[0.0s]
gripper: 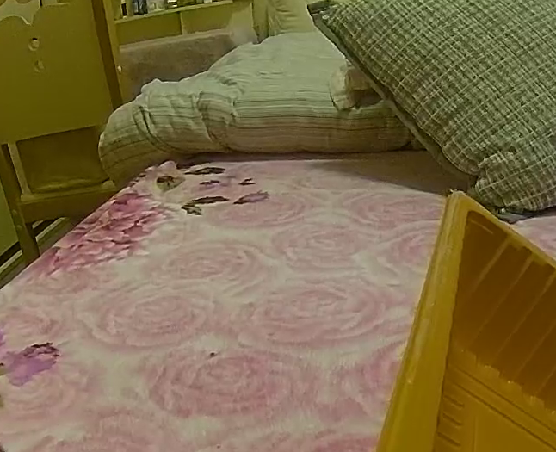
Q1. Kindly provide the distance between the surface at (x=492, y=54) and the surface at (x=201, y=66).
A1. 130.1 centimetres

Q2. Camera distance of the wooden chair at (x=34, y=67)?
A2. 131.1 centimetres

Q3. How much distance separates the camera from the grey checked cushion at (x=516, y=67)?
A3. 71.1 centimetres

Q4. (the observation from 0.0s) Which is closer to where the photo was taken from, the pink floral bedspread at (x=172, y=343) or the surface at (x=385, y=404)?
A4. The surface at (x=385, y=404)

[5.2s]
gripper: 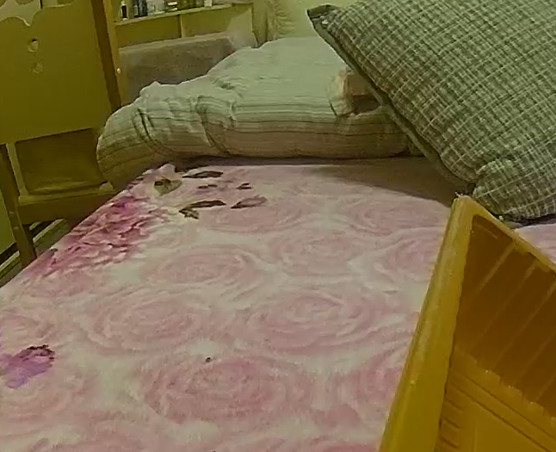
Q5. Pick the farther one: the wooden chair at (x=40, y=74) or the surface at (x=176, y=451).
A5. The wooden chair at (x=40, y=74)

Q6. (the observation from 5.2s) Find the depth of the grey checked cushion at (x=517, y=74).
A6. 71.3 centimetres

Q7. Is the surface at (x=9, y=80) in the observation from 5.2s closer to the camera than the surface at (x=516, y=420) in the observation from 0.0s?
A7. No

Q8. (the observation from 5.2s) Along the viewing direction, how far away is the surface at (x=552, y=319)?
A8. 31.6 centimetres

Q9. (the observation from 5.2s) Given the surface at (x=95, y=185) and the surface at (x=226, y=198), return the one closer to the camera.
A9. The surface at (x=226, y=198)

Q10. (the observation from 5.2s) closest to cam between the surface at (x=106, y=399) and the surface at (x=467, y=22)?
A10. The surface at (x=106, y=399)

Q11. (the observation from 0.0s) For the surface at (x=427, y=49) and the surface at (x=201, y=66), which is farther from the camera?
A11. The surface at (x=201, y=66)

